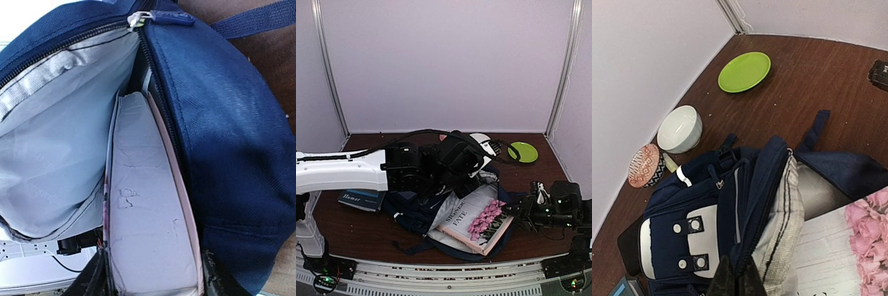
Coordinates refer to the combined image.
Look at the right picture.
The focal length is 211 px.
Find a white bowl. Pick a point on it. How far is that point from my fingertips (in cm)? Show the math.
Where the fingertips would meet: at (736, 265), depth ≈ 9.3 cm
White bowl: at (680, 128), depth ≈ 47.5 cm
Ahead = object depth - fingertip depth = 47.5 - 9.3 = 38.2 cm
Right of the fingertips ≈ -12.6 cm
Down from the fingertips ≈ -11.7 cm
Distance = sqrt(ahead^2 + right^2 + down^2) = sqrt(38.2^2 + (-12.6)^2 + (-11.7)^2) = 41.9 cm
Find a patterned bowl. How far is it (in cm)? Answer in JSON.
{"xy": [645, 166], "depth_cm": 53.2}
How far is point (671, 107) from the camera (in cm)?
64.6
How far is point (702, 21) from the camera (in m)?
0.594
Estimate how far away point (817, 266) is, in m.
0.188
